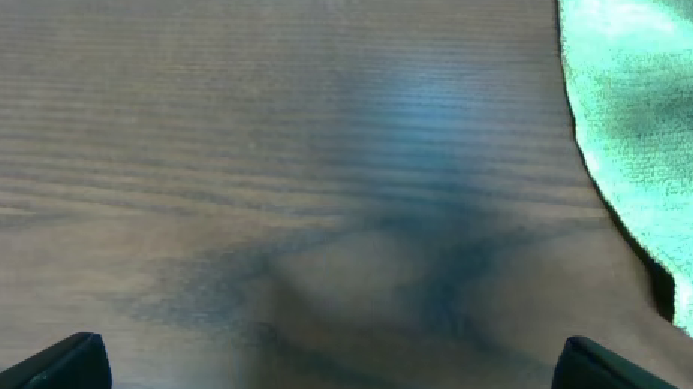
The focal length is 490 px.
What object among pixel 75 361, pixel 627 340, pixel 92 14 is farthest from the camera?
pixel 92 14

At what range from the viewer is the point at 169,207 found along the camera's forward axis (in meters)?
0.21

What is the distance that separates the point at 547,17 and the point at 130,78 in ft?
0.70

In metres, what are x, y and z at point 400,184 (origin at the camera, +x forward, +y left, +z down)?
(0.214, -0.023, -0.004)

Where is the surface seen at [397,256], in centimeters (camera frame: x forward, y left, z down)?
(20.1, -2.1, 2.5)

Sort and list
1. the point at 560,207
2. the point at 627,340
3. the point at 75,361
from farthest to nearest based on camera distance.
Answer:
the point at 560,207 → the point at 627,340 → the point at 75,361

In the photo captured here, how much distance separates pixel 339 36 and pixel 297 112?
0.164 ft

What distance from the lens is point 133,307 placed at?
0.628ft

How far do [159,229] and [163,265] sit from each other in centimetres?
1.6

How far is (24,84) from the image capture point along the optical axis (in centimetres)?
23.3

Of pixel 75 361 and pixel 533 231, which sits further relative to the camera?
pixel 533 231

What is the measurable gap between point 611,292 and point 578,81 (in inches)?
4.00

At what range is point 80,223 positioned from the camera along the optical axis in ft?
0.67

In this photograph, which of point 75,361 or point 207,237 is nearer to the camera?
point 75,361

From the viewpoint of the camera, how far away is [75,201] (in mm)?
209

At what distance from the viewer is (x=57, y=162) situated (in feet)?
0.71

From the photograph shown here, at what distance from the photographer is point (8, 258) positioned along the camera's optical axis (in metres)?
0.20

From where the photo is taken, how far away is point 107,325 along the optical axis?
0.616 ft

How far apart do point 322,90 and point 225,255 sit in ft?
0.30

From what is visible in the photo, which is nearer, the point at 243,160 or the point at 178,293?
the point at 178,293

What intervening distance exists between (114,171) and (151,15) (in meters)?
0.09

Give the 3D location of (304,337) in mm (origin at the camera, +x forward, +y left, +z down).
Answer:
(188, 16, 55)

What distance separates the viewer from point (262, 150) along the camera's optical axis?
0.22 metres
